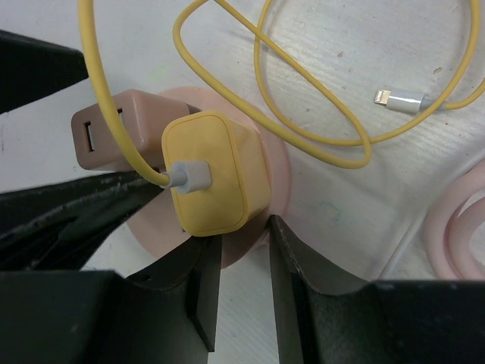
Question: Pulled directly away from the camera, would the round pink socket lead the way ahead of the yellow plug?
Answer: yes

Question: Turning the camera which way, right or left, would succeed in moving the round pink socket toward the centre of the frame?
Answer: left

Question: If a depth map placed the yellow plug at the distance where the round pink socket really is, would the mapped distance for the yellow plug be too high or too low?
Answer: too high

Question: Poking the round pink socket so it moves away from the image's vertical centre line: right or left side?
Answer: right

